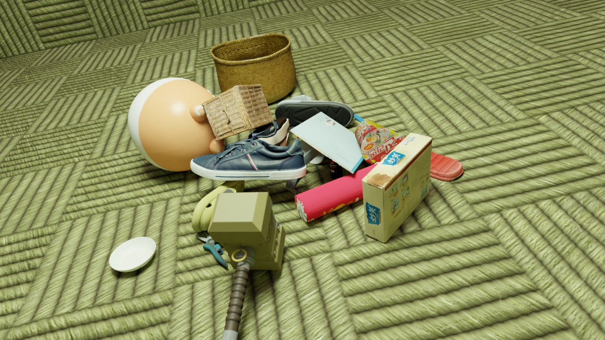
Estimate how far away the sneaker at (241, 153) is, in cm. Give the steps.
Opposite edges: (189, 164), (306, 164)
Physical size across the view ≈ 28.3 cm
Apparent size = 306 - 189 = 117 px
Focal length ≈ 430 px
Distance = focal length · physical size / apparent size = 430 · 28.3 / 117 = 104.0 cm
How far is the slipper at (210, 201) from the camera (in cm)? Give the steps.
Opposite edges: (241, 180), (195, 231)
Physical size across the view ≈ 16.7 cm
Apparent size = √((241 - 195)² + (231 - 180)²) = 69 px
Distance = focal length · physical size / apparent size = 430 · 16.7 / 69 = 104.1 cm
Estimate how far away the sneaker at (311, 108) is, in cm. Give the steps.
Opposite edges: (275, 110), (353, 110)
Physical size across the view ≈ 25.1 cm
Apparent size = 353 - 275 = 78 px
Distance = focal length · physical size / apparent size = 430 · 25.1 / 78 = 138.4 cm
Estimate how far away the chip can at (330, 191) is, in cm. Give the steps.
Opposite edges: (294, 197), (375, 165)
Physical size across the view ≈ 20.5 cm
Apparent size = √((375 - 294)² + (197 - 165)²) = 87 px
Distance = focal length · physical size / apparent size = 430 · 20.5 / 87 = 101.3 cm
